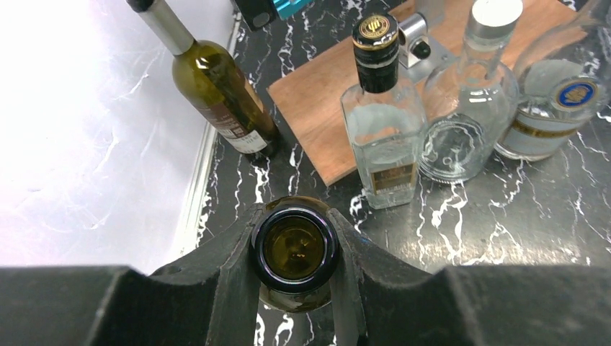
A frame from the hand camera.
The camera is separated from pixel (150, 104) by 19 inches.
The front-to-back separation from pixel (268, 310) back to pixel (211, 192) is 4 inches.
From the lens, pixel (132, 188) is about 18 inches away.
